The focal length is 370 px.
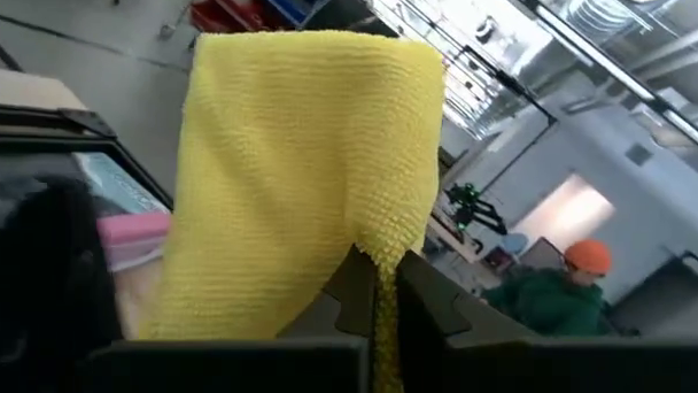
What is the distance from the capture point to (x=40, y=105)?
22.08 inches

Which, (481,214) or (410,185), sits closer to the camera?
(410,185)

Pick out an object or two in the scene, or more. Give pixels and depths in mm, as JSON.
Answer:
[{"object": "cloth", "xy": [299, 172], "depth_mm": 102}]

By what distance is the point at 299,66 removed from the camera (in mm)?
103

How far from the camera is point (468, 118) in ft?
10.154

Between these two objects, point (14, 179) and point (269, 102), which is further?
point (14, 179)

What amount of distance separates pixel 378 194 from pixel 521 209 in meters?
2.802

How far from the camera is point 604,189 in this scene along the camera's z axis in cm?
245.1

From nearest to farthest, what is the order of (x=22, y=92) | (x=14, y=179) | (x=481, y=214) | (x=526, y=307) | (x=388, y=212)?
(x=388, y=212)
(x=14, y=179)
(x=22, y=92)
(x=526, y=307)
(x=481, y=214)

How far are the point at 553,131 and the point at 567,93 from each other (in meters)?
0.284

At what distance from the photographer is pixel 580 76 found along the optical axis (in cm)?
259.0

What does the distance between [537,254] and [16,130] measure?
8.616 ft

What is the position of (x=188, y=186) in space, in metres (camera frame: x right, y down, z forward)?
(-0.045, -0.003, 0.106)

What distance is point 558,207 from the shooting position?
2523 millimetres

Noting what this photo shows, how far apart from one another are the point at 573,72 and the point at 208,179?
3111 millimetres

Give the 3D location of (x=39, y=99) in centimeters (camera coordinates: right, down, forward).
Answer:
(-47.8, -15.0, 57.3)

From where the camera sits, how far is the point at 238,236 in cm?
10.1

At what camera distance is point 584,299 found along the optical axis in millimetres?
1332
